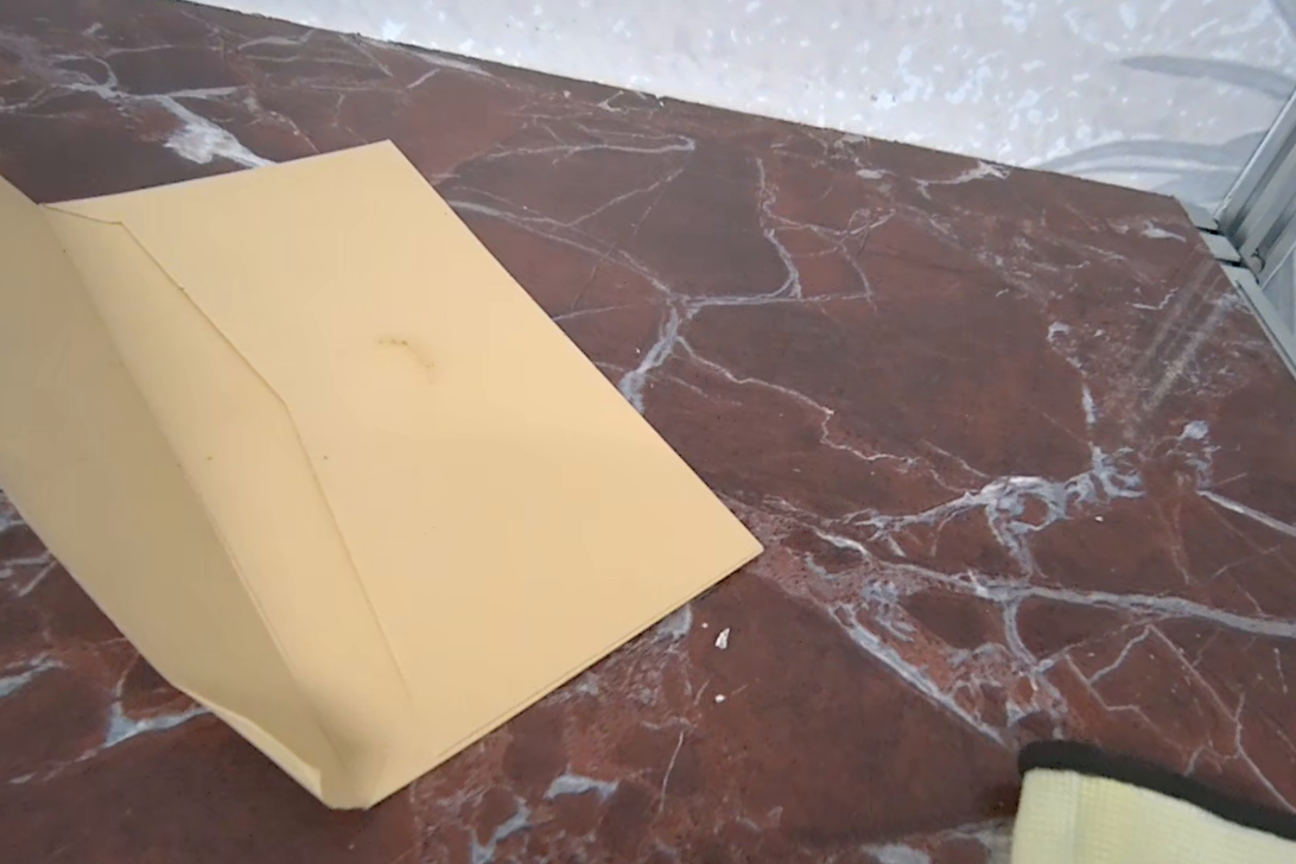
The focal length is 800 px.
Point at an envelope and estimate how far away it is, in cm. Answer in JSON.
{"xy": [335, 474], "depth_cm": 20.8}
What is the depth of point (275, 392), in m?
0.220
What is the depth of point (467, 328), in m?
0.254
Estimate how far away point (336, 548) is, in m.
0.195
